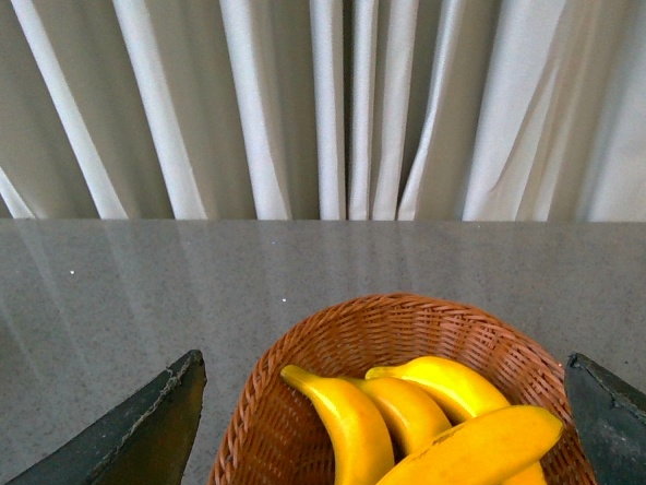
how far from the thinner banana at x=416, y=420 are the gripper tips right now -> Looks like 21.7 centimeters.
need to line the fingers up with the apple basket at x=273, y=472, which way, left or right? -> My answer: left.
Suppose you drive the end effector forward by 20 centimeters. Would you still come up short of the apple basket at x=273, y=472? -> no
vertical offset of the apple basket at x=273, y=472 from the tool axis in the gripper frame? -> The gripper should go 20.1 centimeters down.
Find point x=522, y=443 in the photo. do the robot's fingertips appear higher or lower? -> The robot's fingertips are higher in the photo.
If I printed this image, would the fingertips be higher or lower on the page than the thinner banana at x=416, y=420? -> The fingertips are higher in the image.
